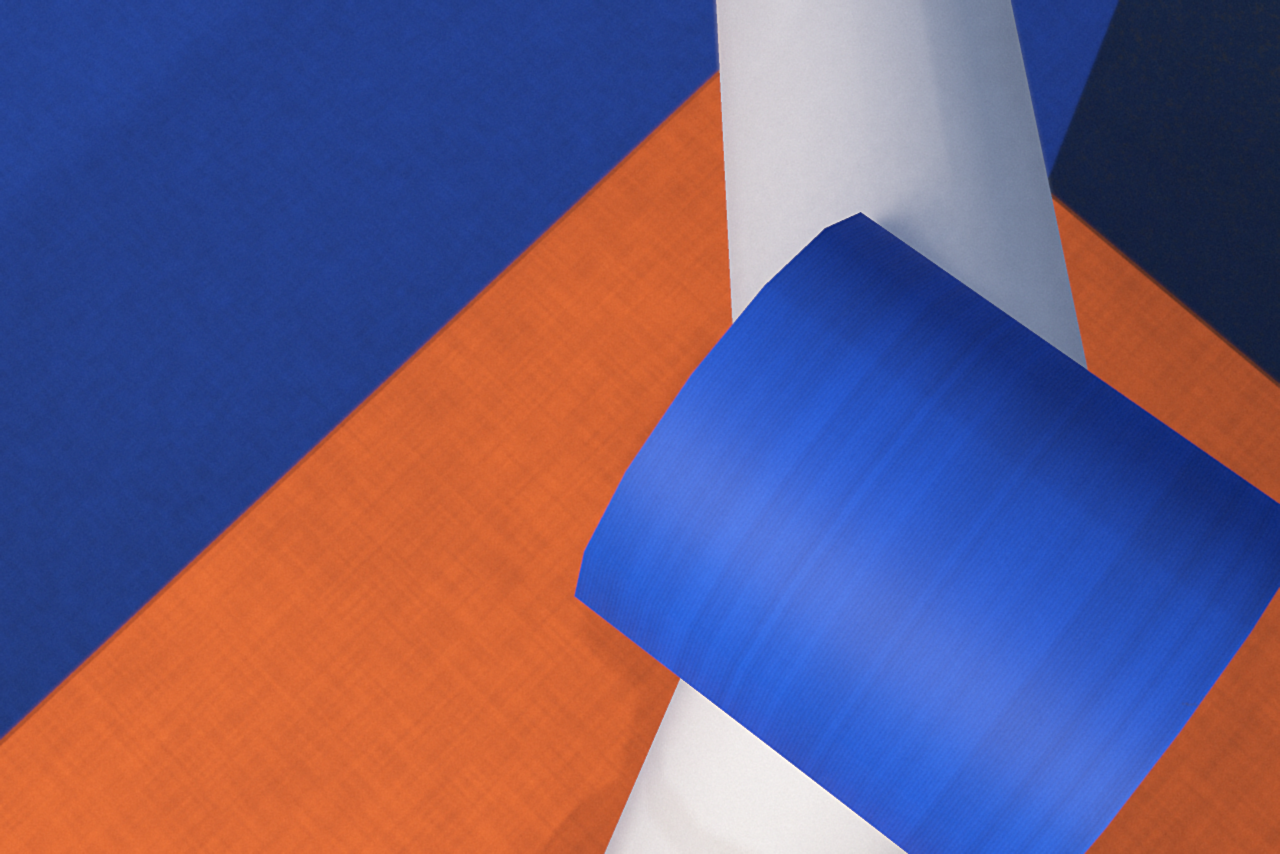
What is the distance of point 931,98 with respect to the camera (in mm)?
240

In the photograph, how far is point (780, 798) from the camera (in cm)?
23.2

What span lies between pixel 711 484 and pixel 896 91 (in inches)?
2.58

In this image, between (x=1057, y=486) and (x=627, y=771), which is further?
(x=627, y=771)

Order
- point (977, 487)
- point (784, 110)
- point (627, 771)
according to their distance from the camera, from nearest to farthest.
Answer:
point (977, 487) < point (784, 110) < point (627, 771)

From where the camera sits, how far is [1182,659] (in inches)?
7.48

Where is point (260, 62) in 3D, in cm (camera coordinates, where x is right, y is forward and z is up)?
(-23.6, 128.6, 22.7)

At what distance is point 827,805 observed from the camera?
0.23 metres

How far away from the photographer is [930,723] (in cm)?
19.6

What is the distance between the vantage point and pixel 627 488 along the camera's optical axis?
20.3 cm

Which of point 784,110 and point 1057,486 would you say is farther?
point 784,110

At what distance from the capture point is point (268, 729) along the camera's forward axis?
51.1cm

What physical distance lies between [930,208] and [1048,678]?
6.0 centimetres

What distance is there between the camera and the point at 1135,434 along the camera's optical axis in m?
0.20

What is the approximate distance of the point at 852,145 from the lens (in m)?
0.24

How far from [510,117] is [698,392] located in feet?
3.58

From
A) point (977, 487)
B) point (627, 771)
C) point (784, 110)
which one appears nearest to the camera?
point (977, 487)

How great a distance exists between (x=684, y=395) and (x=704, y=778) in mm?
64

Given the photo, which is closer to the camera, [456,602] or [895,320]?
[895,320]

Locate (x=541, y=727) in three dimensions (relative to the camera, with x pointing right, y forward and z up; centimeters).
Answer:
(-2.4, 51.0, -7.4)

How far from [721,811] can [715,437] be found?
0.06 metres

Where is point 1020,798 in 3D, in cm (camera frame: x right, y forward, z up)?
(3.6, 19.4, -3.5)

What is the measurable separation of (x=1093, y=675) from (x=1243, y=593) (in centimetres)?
1.7
